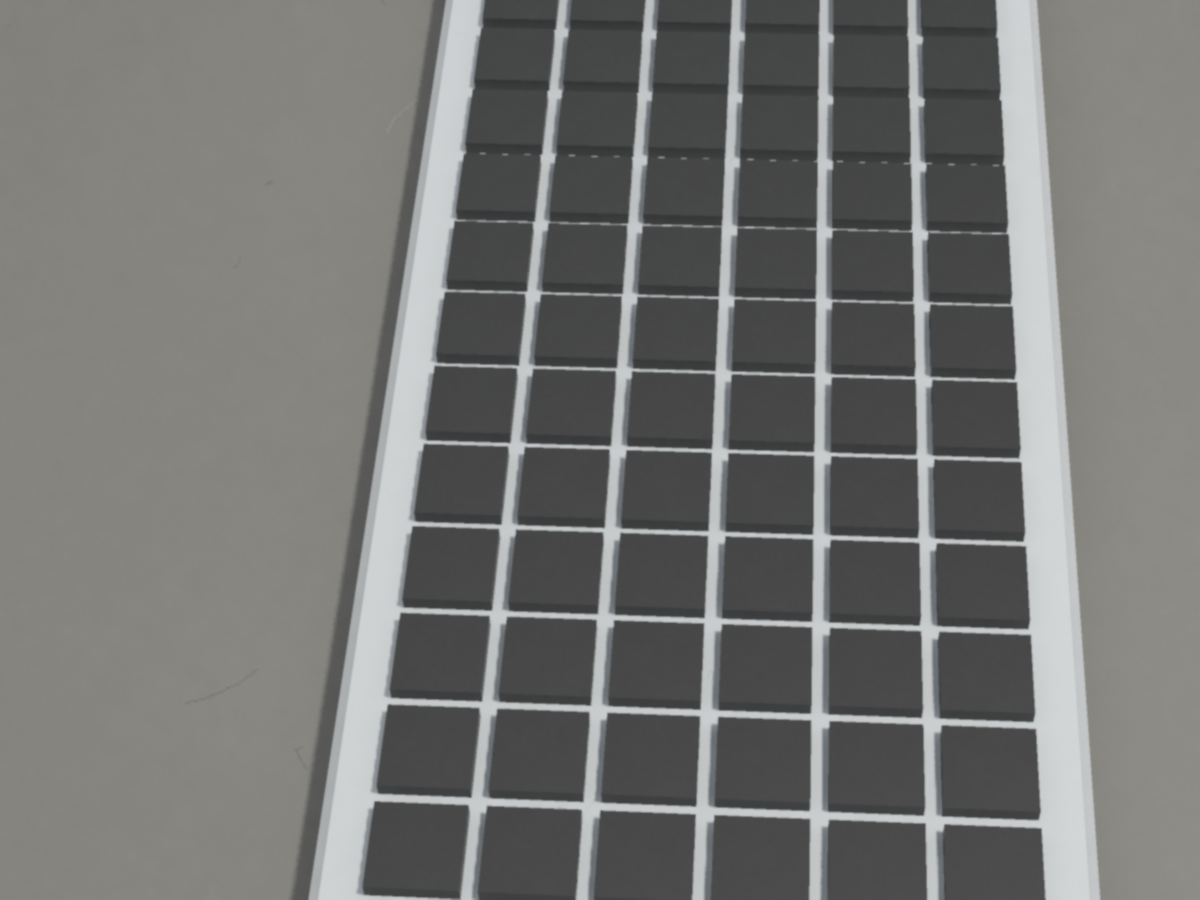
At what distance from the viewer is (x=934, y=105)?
0.496m

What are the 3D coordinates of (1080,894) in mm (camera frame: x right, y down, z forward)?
(78, 72, 388)

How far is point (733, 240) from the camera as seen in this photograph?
0.479 m

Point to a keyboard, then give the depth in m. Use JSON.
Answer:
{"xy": [721, 471], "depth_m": 0.444}

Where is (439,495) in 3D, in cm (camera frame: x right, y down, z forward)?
(-3.0, 0.8, 43.9)

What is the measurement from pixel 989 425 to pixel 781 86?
9.8 centimetres

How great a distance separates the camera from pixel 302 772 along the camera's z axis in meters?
0.423

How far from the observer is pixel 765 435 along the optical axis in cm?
44.5

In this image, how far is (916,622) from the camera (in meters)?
0.420

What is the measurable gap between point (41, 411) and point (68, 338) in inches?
0.76

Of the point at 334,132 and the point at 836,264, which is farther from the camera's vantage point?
the point at 334,132

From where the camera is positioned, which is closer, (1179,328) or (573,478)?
(573,478)

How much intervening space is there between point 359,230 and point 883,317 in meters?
0.116

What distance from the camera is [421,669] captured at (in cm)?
41.5

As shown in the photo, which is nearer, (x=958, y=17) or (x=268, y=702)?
(x=268, y=702)

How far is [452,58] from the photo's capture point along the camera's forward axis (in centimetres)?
51.4

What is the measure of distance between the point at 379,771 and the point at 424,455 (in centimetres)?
6.8

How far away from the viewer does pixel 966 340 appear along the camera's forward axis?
45.7cm
